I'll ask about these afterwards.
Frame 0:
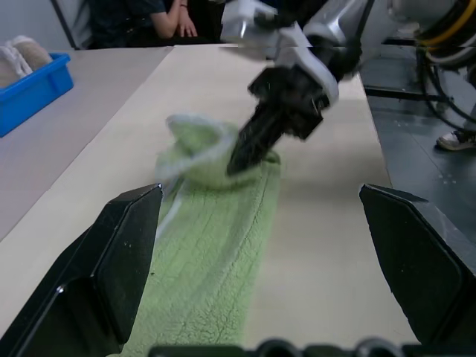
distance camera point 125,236 7.0 centimetres
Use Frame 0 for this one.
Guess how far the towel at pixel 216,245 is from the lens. 26.5 centimetres
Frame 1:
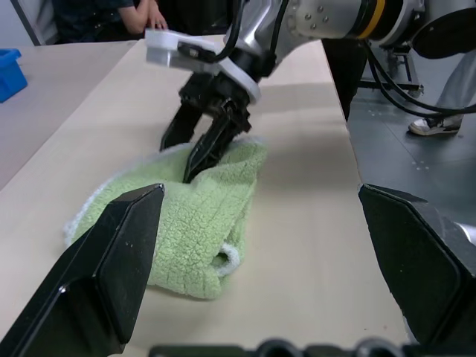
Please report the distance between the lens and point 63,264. 6.2 centimetres
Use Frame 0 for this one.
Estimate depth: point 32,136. 47.9 centimetres
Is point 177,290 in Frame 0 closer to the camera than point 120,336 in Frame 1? No
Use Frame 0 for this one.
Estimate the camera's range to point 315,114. 26.2 centimetres
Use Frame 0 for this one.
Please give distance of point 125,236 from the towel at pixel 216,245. 20.0 centimetres
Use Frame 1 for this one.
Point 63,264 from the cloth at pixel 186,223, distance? 16.3 centimetres
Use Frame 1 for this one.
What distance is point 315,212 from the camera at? 27.7 centimetres
